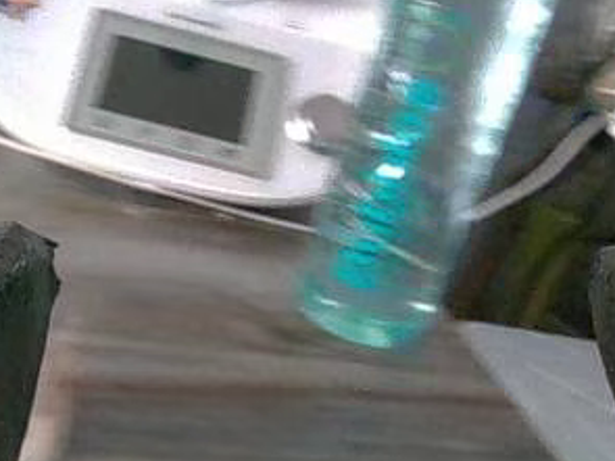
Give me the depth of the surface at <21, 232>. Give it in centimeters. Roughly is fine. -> About 9 cm.
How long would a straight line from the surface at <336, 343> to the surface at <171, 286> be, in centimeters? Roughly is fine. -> That's roughly 8 cm.
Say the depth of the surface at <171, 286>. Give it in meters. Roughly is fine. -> Roughly 0.40 m.
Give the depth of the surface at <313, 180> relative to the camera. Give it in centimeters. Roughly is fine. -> I'd say 50 cm.
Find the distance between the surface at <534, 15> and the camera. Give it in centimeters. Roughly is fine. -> Close to 36 cm.
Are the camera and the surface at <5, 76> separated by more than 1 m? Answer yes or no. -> No.
